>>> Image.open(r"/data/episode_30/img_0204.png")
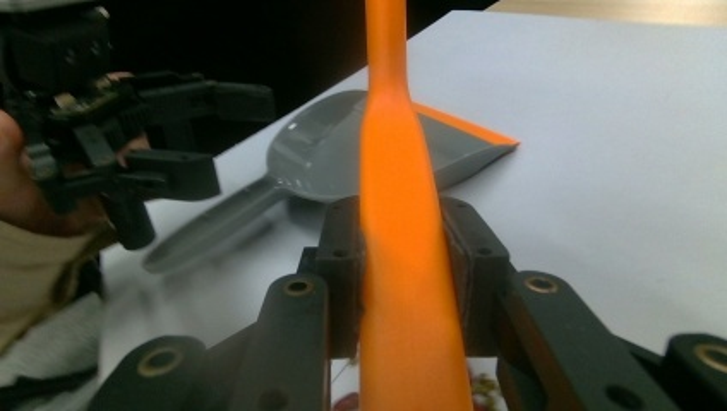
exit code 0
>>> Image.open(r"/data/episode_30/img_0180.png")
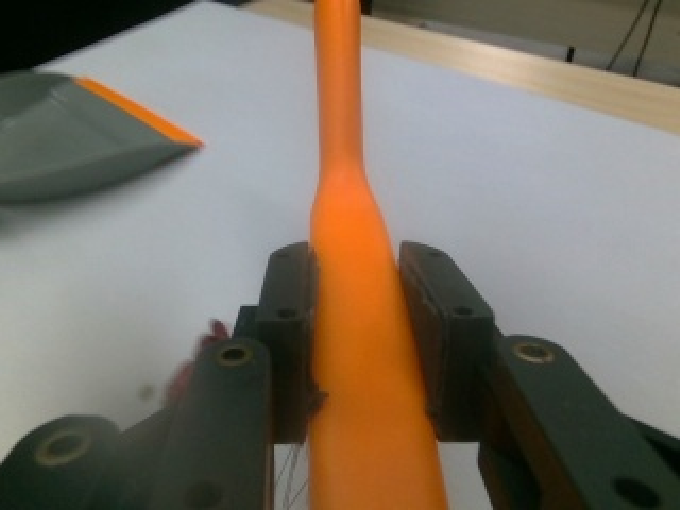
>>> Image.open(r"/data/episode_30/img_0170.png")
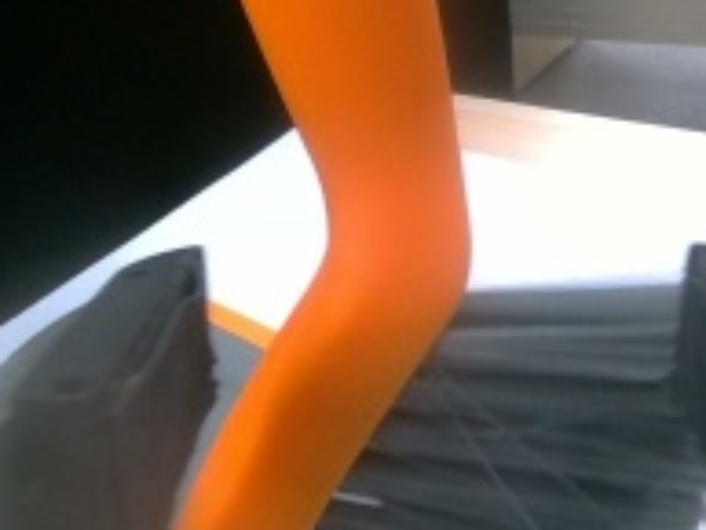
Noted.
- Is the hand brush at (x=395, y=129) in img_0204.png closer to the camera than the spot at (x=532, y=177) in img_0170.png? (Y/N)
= Y
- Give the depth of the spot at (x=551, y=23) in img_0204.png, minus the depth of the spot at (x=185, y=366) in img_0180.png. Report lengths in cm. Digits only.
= 18.6
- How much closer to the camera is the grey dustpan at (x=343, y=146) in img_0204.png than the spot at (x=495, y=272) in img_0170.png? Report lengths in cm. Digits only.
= 6.2
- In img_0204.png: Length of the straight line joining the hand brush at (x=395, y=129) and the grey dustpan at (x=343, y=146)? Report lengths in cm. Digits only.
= 24.1
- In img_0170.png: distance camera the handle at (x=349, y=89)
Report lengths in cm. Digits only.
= 8.1
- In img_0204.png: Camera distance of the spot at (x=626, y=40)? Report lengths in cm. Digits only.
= 30.7
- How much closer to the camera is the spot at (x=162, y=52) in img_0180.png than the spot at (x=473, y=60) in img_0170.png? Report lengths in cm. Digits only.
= 82.6
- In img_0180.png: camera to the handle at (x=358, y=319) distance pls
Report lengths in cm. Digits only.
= 9.1
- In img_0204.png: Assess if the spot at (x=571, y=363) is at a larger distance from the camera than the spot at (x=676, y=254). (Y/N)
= N
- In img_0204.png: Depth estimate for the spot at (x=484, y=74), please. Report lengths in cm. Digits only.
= 34.8
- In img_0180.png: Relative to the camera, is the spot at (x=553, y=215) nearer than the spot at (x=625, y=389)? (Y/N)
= N
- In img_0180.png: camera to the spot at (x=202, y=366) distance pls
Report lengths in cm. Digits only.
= 6.8
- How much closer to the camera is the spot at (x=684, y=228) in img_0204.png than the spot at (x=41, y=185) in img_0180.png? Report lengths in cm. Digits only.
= 8.3
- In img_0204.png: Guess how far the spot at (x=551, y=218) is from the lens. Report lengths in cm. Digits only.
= 20.9
